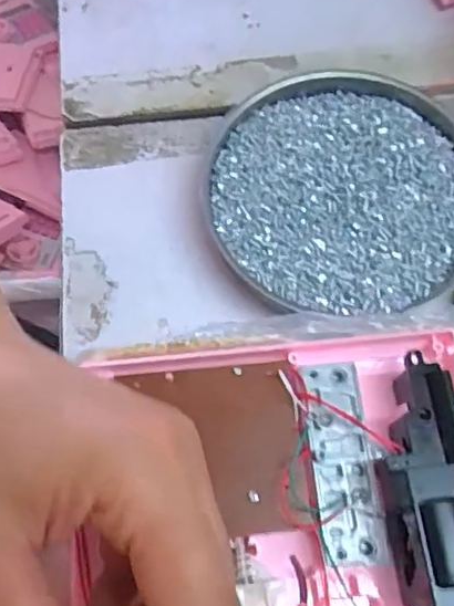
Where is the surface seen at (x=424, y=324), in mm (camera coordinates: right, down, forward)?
(83, 9, 269)

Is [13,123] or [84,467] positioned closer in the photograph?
[84,467]

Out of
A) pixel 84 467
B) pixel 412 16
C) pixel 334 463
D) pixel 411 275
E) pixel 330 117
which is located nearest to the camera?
pixel 84 467

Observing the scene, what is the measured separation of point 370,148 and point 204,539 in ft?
0.762

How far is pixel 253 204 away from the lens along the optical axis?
31.3 centimetres

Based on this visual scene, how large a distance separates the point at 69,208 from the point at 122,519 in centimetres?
21.6

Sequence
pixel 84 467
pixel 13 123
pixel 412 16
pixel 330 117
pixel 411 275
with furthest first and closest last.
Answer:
pixel 13 123, pixel 412 16, pixel 330 117, pixel 411 275, pixel 84 467

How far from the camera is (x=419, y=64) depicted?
1.177 feet

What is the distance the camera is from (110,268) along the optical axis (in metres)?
0.319

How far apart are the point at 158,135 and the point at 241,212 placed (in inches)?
3.01

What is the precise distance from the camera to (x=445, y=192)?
1.039 feet

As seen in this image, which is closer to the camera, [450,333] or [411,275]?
[450,333]

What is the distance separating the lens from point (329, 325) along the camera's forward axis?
27.4 cm

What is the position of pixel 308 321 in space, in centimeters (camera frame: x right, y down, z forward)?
(3.5, 0.8, 27.5)

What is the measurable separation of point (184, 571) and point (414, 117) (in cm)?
26.3

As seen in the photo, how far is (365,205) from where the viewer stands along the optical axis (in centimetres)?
31.8

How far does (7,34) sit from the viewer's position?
104.1 cm

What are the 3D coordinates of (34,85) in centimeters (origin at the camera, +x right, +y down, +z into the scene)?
(-29.9, -33.8, 97.5)

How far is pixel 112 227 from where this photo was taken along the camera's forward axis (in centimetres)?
32.8

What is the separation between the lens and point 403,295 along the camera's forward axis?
297 mm

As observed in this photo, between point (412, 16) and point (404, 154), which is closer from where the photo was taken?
point (404, 154)

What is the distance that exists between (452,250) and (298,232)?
0.073 metres
